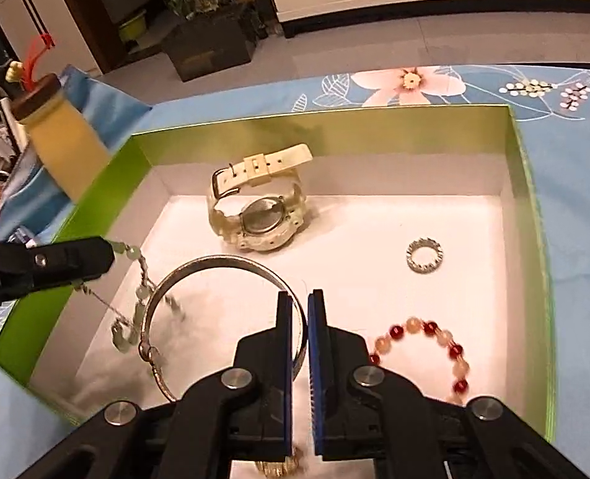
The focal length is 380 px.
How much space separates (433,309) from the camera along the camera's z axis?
0.645 ft

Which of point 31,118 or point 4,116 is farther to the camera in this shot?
point 4,116

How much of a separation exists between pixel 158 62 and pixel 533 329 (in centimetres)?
234.9

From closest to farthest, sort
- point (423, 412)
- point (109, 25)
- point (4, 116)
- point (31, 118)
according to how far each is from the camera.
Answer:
1. point (423, 412)
2. point (31, 118)
3. point (4, 116)
4. point (109, 25)

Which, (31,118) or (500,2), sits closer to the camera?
(31,118)

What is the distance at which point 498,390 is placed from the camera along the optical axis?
156 mm

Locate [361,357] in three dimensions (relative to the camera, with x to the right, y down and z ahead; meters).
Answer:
(0.016, 0.030, 0.091)

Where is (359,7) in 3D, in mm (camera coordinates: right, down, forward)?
(279, -1005, 1421)

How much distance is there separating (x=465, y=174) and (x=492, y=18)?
1597 mm

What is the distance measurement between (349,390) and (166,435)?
4.1 centimetres

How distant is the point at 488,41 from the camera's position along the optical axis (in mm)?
1190

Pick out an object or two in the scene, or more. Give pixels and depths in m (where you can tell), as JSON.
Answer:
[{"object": "cream bottle", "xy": [67, 149], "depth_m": 0.331}, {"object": "red-and-pink bead bracelet", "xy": [434, 331]}, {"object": "cream watch", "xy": [259, 211], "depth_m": 0.258}, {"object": "silver bangle", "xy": [215, 264]}, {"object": "small silver ring", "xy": [424, 256]}, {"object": "green box", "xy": [525, 186], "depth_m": 0.145}]

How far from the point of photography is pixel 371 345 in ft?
0.641

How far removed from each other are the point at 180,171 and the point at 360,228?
0.152 m

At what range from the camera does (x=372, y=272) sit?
0.223 metres

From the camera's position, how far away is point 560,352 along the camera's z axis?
0.157 meters

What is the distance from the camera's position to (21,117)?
28.8 centimetres

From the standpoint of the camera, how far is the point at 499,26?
124.1 centimetres
